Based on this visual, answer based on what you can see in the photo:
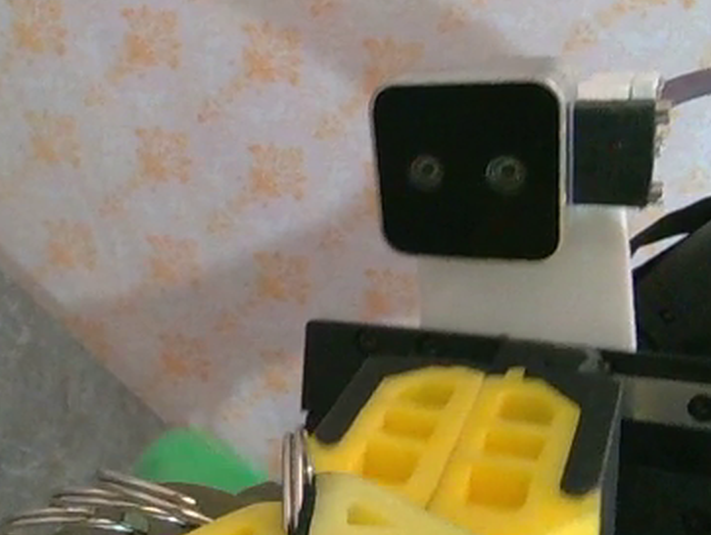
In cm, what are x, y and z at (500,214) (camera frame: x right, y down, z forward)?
(3.2, -1.2, 17.6)

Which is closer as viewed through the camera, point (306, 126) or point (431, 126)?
point (431, 126)

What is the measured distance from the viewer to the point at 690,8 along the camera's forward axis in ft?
1.798

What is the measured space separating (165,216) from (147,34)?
5.97 inches

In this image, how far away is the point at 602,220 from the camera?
0.172 m

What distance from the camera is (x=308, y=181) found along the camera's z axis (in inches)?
24.46

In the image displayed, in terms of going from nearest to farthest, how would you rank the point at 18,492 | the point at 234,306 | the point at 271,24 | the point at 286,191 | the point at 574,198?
the point at 574,198 < the point at 18,492 < the point at 271,24 < the point at 286,191 < the point at 234,306

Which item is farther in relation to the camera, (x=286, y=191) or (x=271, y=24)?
(x=286, y=191)

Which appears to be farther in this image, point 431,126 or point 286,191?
point 286,191

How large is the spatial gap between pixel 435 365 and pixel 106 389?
0.529m

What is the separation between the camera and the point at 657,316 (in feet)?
0.785

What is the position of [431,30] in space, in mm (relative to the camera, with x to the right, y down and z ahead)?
(56, -175, 566)

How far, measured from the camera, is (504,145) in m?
0.170

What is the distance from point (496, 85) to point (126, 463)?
52.8 cm

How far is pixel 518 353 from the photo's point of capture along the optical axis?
6.72 inches

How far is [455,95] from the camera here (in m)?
0.169

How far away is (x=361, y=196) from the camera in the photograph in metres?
0.624

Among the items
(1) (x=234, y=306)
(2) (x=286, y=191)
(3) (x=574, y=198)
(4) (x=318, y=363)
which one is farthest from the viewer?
(1) (x=234, y=306)

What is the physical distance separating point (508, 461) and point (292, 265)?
0.530 m

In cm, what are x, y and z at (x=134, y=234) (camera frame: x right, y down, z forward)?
(-19.1, -2.9, 65.1)

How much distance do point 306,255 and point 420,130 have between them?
1.567 feet

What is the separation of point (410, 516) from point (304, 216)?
563mm

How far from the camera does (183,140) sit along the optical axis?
24.16 inches
